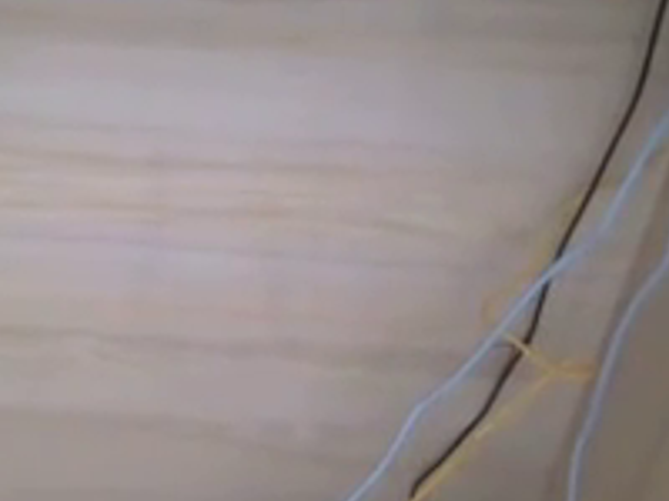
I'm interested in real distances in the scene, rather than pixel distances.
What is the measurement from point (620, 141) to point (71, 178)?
427 millimetres

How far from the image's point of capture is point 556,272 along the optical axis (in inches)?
38.10

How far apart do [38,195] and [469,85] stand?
0.35 metres

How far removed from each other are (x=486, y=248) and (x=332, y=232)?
130 mm

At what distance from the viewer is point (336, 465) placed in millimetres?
1127

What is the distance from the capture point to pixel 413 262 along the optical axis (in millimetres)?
968

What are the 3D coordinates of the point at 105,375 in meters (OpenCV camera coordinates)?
(-0.215, 0.120, 1.044)

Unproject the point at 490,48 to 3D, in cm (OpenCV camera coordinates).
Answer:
(11.1, -14.2, 84.6)

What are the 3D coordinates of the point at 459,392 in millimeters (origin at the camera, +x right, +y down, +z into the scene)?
(118, 137, 1063)

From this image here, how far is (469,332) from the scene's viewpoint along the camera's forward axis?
40.16 inches

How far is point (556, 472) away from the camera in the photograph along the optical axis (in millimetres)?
1122

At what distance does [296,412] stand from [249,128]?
32.0 cm

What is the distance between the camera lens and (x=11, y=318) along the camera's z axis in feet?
3.27

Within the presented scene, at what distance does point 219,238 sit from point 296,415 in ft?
0.74

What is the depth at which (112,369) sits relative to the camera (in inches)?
40.87

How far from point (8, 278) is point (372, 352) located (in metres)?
0.33

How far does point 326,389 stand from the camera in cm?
106.0

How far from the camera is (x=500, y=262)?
969 mm
